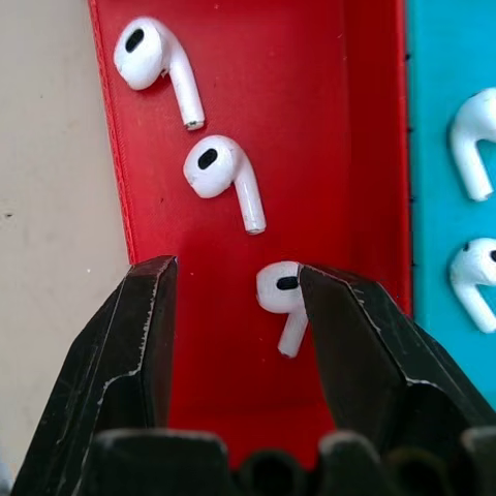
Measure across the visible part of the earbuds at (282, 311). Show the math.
True size ≈ 3.1 cm
Opposite edges: (275, 262), (289, 356)
Size in the image = sqrt((289 - 275)^2 + (356 - 262)^2) = 95 px
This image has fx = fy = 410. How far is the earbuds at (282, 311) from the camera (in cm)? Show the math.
Depth = focal length * true size / size in the image = 410 * 3.1 / 95 = 13.4 cm
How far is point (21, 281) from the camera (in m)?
0.137
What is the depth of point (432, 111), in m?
0.117
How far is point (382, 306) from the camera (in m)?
0.073
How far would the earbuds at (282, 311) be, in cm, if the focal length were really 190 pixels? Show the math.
Depth = focal length * true size / size in the image = 190 * 3.1 / 95 = 6.2 cm
